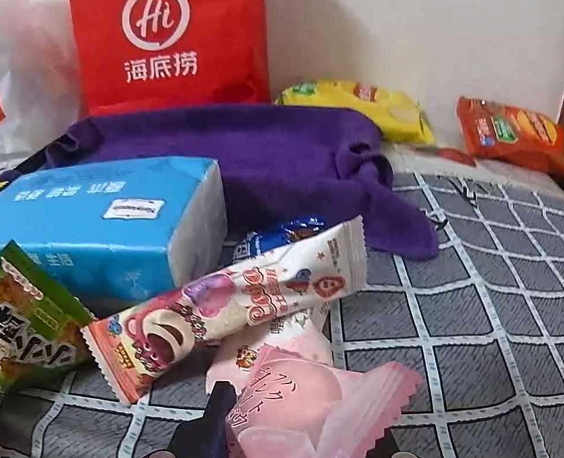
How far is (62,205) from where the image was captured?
0.514 feet

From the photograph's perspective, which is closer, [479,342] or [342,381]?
[342,381]

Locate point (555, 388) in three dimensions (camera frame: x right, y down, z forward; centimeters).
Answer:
(13.5, 7.0, 12.5)

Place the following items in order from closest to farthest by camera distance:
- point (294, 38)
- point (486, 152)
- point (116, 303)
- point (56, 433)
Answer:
point (56, 433) < point (116, 303) < point (486, 152) < point (294, 38)

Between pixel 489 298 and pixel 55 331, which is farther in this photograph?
pixel 489 298

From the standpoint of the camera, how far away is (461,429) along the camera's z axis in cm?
11.8

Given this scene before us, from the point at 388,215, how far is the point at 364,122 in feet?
0.556

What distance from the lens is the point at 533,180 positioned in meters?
0.357

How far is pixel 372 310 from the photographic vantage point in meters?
0.176

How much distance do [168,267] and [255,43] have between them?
0.313m

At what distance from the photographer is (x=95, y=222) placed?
0.144 metres

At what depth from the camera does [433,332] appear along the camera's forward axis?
0.161 metres

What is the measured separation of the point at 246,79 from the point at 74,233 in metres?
0.294

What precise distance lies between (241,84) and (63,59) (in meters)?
0.274

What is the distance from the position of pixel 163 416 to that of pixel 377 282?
130 millimetres

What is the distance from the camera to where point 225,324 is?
13.3 cm

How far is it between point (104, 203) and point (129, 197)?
1.3 centimetres

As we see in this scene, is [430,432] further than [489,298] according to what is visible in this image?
No

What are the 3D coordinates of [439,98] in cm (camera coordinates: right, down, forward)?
(22.3, -19.9, 46.4)

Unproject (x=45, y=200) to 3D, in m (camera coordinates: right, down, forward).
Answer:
(-0.125, -0.021, 0.163)

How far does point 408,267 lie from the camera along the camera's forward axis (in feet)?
0.672

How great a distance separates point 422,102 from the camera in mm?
471

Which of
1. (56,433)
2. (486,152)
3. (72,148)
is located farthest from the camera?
(486,152)
